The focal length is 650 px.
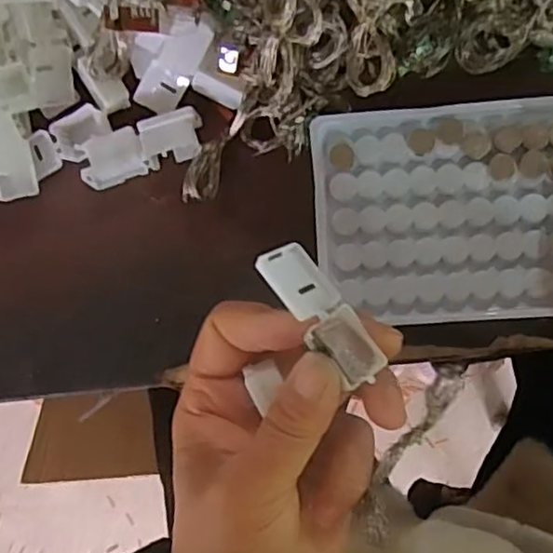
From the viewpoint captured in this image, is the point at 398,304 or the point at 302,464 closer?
the point at 302,464

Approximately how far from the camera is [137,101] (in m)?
0.32

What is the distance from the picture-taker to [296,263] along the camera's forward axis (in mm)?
234

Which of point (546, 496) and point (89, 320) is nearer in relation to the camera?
point (89, 320)

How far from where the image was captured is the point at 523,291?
276mm

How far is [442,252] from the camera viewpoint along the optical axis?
282 millimetres

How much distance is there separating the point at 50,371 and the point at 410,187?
19.4 cm

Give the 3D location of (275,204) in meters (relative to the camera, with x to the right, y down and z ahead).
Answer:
(0.000, -0.035, 0.317)

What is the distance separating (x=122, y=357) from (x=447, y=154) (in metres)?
0.18

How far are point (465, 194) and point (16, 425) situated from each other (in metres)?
1.00

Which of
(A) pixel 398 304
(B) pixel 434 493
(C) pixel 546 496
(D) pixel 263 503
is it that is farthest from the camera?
(B) pixel 434 493

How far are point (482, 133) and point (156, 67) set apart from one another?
0.492ft

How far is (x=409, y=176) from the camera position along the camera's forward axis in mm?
287

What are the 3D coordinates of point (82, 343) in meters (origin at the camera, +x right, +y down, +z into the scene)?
(-0.095, 0.033, 0.325)

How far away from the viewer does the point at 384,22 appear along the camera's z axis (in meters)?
0.28

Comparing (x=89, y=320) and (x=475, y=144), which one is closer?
(x=475, y=144)

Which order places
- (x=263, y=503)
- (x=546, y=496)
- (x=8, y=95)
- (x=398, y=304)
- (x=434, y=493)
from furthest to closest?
(x=434, y=493)
(x=546, y=496)
(x=8, y=95)
(x=398, y=304)
(x=263, y=503)

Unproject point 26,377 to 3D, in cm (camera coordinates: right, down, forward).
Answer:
(-12.2, 5.0, 32.5)

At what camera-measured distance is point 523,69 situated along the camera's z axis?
0.30 m

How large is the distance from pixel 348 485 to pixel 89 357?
5.99 inches

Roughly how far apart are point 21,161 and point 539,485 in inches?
14.09

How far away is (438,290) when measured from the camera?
0.28 metres

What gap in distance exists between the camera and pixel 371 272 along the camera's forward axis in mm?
287
